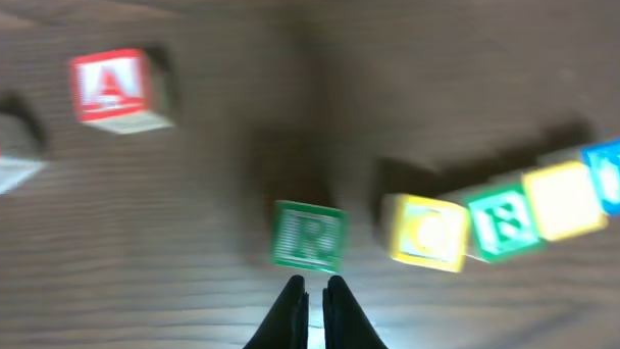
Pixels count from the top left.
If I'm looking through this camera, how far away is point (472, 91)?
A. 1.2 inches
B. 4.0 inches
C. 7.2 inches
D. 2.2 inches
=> C. 7.2 inches
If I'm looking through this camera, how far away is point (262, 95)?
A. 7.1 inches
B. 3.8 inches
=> A. 7.1 inches
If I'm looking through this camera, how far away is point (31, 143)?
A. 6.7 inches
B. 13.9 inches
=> A. 6.7 inches
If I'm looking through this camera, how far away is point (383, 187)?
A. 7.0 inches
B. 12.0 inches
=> A. 7.0 inches
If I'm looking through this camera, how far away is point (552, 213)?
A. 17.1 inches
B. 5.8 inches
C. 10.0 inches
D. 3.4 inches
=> B. 5.8 inches
